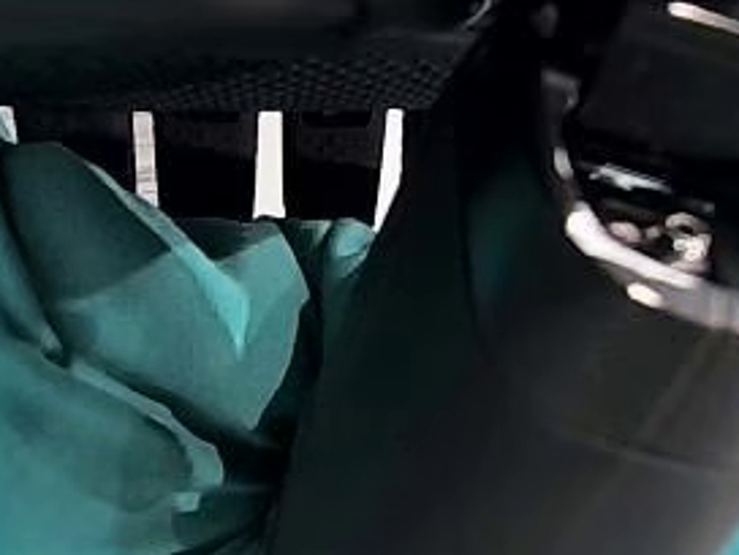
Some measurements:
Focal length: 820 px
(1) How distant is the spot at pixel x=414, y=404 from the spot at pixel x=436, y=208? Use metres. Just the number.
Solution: 0.017
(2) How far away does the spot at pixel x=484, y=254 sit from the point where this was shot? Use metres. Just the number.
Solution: 0.064
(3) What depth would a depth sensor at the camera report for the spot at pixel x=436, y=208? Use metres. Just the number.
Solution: 0.069
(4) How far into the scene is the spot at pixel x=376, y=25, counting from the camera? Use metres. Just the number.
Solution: 0.064
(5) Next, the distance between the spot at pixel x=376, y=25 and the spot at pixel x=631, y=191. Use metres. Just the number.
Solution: 0.023
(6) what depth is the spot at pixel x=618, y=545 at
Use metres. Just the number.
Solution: 0.071
